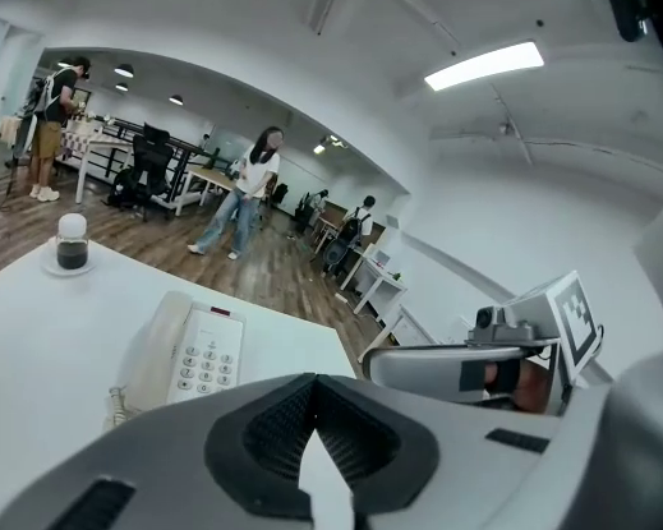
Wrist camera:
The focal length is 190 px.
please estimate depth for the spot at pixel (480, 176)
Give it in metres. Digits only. 2.25
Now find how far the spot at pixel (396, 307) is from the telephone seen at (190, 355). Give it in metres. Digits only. 2.88
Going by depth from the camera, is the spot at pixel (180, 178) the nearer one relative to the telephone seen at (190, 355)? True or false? false
